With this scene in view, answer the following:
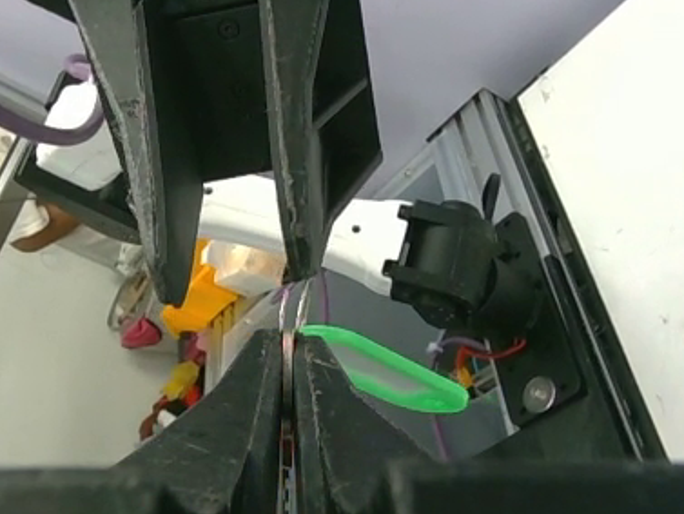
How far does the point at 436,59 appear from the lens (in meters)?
0.774

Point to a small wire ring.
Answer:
[296, 296]

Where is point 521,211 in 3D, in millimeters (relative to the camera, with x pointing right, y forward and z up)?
(168, 682, 43)

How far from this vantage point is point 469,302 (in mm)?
539

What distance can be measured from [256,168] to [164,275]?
77mm

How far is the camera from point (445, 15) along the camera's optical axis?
738 mm

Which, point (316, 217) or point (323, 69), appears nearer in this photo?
point (316, 217)

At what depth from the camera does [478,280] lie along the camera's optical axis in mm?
543

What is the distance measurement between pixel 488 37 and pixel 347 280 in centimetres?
32.3

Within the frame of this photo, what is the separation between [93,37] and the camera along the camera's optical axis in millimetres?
172

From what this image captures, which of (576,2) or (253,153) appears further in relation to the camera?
(576,2)

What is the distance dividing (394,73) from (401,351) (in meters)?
0.300

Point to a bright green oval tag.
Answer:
[396,375]

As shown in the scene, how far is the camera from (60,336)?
284.0cm

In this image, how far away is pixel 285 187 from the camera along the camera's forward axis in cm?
15.3

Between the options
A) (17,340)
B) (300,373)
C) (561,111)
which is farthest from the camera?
(17,340)

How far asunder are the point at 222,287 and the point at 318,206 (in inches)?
36.38

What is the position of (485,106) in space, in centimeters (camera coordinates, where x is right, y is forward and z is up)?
(15.7, 79.8, 16.6)

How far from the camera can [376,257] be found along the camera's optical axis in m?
0.544
